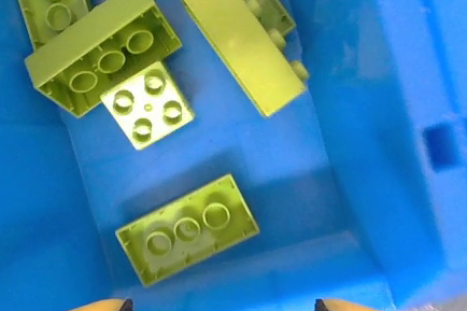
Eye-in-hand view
Prompt: Compared to 0.07 metres, is the lime green lego at pixel column 210, row 220 wider?
A. No
B. Yes
Response: A. No

Prompt: How big is the lime green lego at pixel column 210, row 220 along its longest side?
A. 0.04 metres
B. 0.06 metres
Response: B. 0.06 metres

